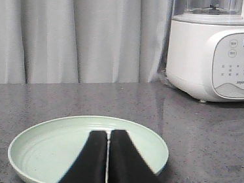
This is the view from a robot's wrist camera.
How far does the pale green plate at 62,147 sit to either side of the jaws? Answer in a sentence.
The left-right offset of the pale green plate at 62,147 with respect to the end effector is 2.5 inches left.
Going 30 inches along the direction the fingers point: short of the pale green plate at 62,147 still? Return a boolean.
false
